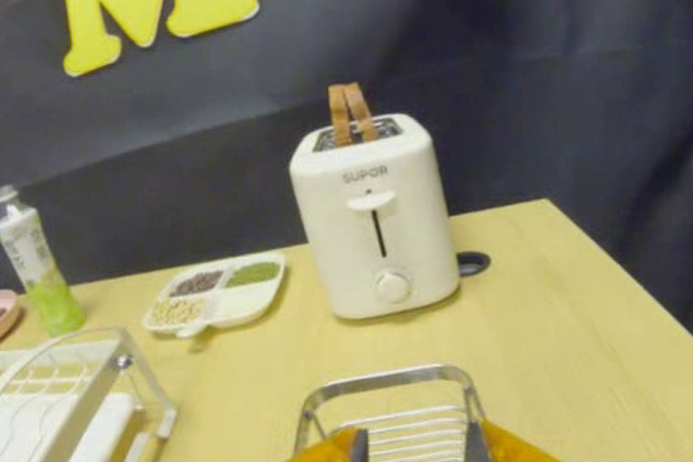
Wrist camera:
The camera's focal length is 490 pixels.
Prompt: How wide should I open the fingers to get around the white toaster seen at (371,180)? Measure in inches.
Response: 4.4 inches

Prompt: Out of the white toaster seen at (371,180) and the green bottle seen at (18,225), which one is the farther away?
Response: The green bottle

Prompt: How much distance lies between the white toaster seen at (371,180) and the green bottle seen at (18,225), point to point? Measure in inches.
Response: 16.8 inches

